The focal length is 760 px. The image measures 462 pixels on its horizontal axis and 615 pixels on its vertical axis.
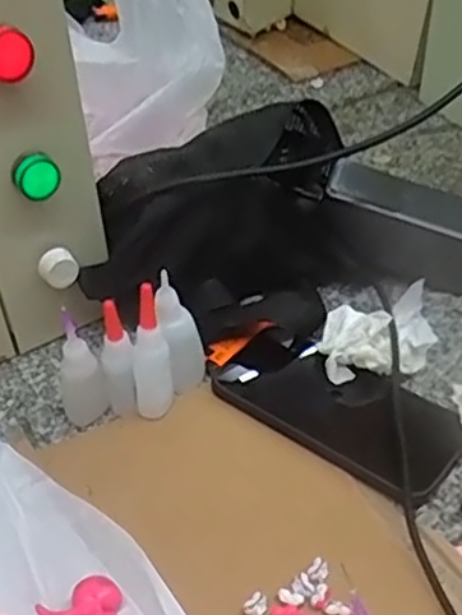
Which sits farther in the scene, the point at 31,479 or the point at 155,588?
the point at 31,479

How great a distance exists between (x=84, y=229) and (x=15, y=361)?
4.50 inches

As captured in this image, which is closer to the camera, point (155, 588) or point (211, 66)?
point (155, 588)

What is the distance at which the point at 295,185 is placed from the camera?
0.629m

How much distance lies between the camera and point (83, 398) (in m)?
0.506

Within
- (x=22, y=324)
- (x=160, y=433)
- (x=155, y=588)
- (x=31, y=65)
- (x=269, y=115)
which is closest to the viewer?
(x=155, y=588)

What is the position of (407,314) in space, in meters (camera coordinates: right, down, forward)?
(0.128, 0.007, 0.568)

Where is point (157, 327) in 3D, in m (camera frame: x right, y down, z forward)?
(-0.048, 0.013, 0.491)

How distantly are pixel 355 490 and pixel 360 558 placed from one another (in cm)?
5.0

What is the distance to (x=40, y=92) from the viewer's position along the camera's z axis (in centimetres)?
46.6

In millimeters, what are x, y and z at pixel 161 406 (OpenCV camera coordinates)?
(-47, 67, 508)

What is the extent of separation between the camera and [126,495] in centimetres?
45.0

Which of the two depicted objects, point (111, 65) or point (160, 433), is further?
point (111, 65)

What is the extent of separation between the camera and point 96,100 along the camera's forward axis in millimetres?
708

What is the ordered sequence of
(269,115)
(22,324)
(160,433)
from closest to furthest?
(160,433) < (22,324) < (269,115)

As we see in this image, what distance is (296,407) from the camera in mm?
551

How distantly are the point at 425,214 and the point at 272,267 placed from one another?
117mm

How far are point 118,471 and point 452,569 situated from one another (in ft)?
0.672

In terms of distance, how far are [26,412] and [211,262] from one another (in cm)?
17.6

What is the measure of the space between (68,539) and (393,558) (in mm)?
187

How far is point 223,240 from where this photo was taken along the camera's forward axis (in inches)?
22.65

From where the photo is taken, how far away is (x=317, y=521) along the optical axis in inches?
17.50

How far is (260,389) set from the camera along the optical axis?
21.86 inches
